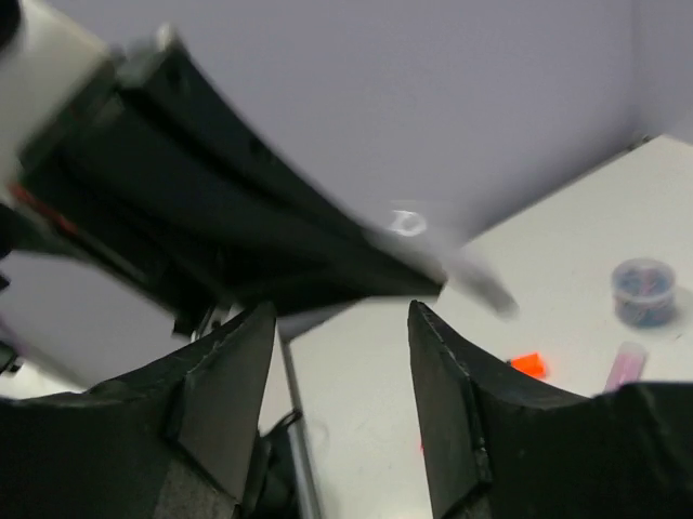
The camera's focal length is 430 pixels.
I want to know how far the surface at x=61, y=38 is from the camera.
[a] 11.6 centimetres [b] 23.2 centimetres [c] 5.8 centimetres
a
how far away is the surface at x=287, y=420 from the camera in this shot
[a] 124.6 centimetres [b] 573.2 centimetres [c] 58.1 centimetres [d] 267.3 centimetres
c
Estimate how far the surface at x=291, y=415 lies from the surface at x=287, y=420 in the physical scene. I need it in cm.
0.8 centimetres
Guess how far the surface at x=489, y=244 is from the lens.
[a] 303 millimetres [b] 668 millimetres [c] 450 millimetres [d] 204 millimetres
b
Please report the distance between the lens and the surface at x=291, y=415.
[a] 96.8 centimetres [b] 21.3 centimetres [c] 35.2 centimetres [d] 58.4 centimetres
d
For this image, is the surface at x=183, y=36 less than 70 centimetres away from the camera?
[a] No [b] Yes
b
